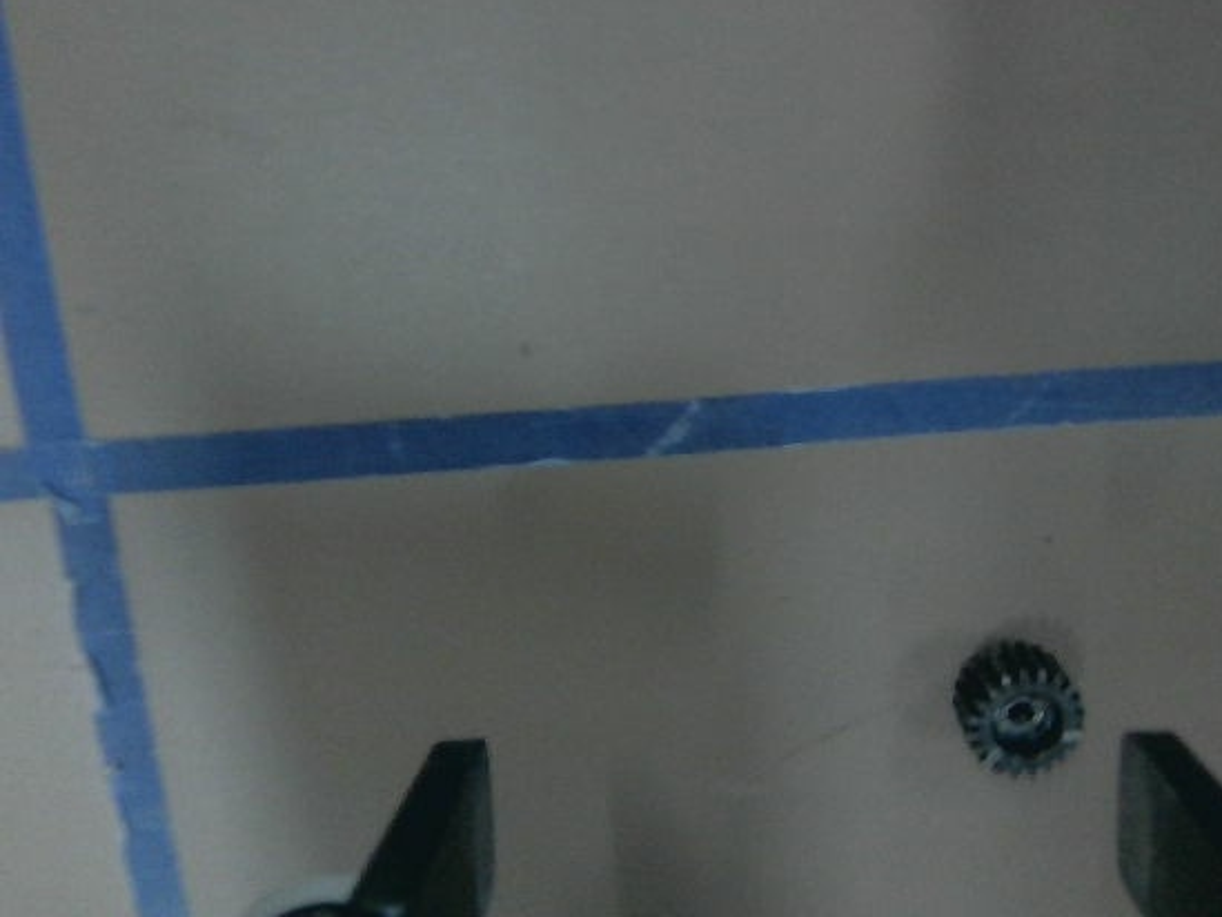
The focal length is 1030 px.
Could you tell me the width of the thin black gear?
About 2.2 cm
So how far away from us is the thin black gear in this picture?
About 19.2 cm
